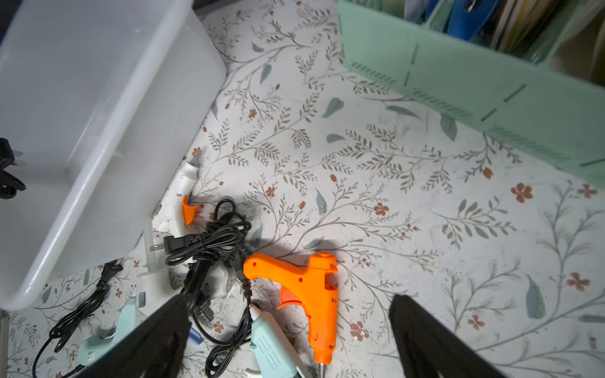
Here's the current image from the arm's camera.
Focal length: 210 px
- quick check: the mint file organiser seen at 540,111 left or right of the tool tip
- right
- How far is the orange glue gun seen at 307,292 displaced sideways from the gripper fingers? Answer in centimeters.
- 1.5 cm to the right
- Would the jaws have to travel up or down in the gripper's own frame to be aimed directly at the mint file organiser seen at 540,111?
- up
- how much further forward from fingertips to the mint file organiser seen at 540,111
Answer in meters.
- 0.110 m
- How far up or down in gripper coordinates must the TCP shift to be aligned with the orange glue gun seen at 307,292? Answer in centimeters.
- 11.7 cm down
